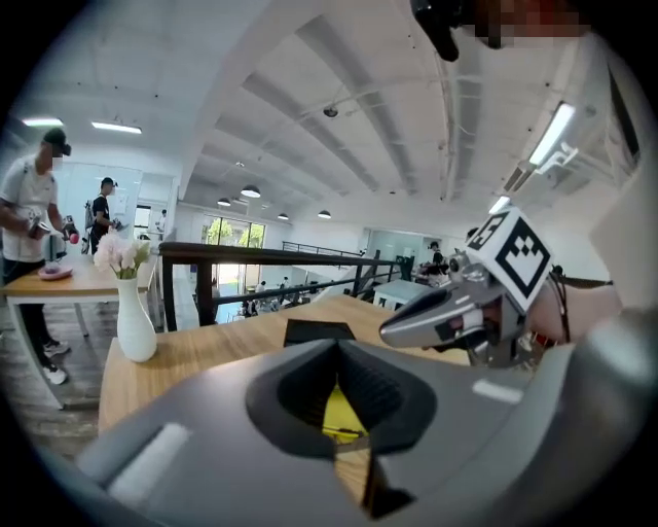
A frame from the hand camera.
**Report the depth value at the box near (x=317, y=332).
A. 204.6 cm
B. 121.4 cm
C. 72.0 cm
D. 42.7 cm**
D

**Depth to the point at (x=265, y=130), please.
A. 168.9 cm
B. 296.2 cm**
B

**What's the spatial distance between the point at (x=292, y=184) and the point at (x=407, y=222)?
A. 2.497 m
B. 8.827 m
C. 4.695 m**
C

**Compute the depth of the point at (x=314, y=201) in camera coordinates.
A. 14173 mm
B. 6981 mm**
B

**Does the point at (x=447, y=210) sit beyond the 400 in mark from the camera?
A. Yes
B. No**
B

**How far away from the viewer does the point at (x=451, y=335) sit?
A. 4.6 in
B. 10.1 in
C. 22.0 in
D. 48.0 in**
A

